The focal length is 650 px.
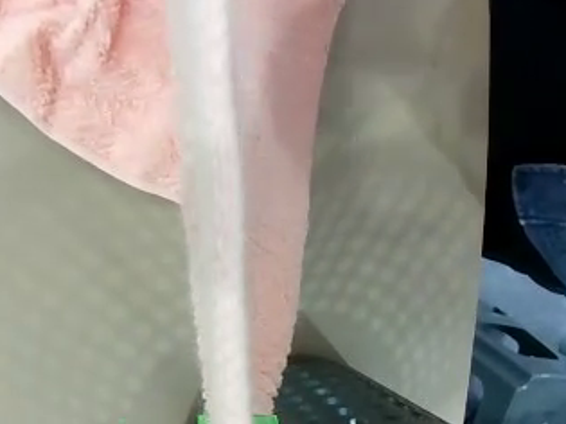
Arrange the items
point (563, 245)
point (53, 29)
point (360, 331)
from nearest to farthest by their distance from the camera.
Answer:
1. point (53, 29)
2. point (563, 245)
3. point (360, 331)

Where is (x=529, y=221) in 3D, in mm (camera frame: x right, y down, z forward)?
(213, 4, 538)

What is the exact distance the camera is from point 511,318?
166.3 centimetres

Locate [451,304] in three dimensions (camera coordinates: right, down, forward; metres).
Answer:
(0.159, 0.083, 0.591)

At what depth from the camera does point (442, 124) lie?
0.558 m

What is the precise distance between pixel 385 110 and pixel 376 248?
0.385 feet

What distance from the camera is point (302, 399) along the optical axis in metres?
0.426

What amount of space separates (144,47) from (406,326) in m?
0.330

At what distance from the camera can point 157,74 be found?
0.461 m

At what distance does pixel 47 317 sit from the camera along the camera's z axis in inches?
18.62

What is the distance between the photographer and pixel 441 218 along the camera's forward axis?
572 mm

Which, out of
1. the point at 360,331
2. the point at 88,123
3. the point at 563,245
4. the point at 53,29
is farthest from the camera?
the point at 360,331

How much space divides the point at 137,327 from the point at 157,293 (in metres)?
0.032

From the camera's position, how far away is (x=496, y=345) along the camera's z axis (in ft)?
4.625

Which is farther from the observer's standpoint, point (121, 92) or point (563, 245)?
point (563, 245)

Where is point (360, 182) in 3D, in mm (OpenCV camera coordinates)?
(64, -25, 541)

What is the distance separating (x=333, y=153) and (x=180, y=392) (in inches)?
9.16

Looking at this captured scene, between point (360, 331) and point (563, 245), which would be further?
point (360, 331)

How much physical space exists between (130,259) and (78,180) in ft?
0.240

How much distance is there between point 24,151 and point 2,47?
0.080m

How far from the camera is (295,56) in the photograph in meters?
0.451

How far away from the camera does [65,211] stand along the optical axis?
467 mm
